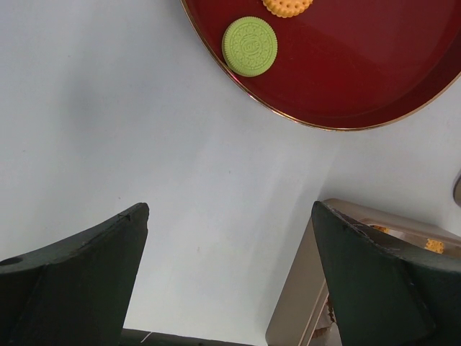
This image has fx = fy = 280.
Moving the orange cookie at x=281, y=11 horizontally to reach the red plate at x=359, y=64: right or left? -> right
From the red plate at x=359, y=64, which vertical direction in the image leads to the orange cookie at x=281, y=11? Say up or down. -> up
